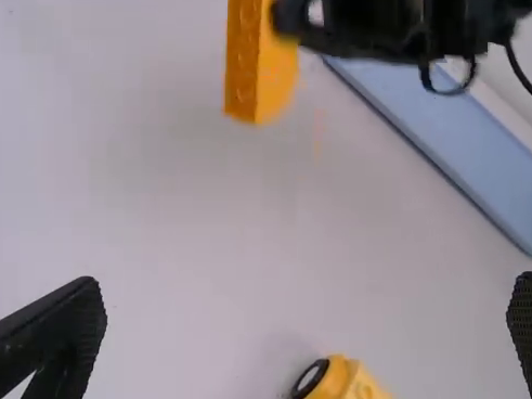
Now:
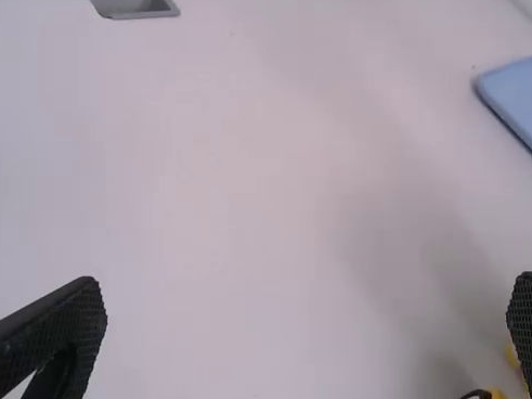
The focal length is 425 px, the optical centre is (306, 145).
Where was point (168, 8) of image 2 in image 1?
out of view
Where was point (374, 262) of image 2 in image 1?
[210, 250]
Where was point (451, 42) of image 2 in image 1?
hidden
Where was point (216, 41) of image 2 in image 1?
[0, 20]
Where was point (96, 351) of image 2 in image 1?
on the gripper
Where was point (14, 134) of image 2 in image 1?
out of view
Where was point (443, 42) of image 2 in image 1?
hidden
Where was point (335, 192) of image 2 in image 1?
[162, 180]
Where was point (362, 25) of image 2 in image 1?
out of view
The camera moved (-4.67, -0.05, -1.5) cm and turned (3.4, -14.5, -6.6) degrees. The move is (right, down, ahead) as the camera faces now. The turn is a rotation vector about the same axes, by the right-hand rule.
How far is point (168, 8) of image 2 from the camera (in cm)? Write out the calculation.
Match in image 1: out of view, so can't triangulate
Depth ≈ 35.5 cm
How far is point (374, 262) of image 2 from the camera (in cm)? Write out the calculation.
Match in image 1: (210, 250)
Lens distortion: small
With the camera's turn undone = (210, 250) rotated by (-3.4, 14.5, 6.6) degrees = (306, 268)
Shift in x = 306 - 374 = -68 px
Pixels from centre = 306 - 306 = 0 px
Depth = (focal length × move right - pixels from centre × move ahead) / shift = (425 × (-4.67) - 0 × (-1.5)) / (-68) = (-1984.75 - 0) / (-68) = -1984.75 / (-68) = 29.2 cm
